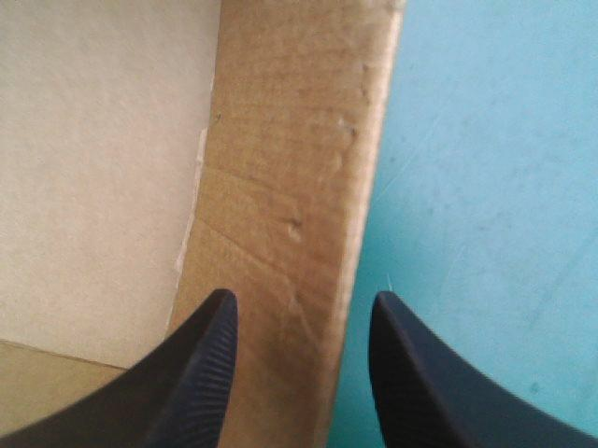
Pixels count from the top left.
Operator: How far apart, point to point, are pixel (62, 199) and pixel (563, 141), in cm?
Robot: It's about 22.1 cm.
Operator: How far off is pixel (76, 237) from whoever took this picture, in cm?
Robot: The camera is 21.7 cm from pixel (76, 237).
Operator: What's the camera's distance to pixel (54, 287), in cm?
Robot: Maybe 22.0 cm.
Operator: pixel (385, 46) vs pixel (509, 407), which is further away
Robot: Pixel (385, 46), it's more distant.
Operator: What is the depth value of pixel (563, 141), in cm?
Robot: It's about 19.2 cm away.
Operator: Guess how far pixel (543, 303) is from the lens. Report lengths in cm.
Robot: Looks like 19.8 cm.
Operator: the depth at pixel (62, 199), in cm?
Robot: Close to 21.6 cm.
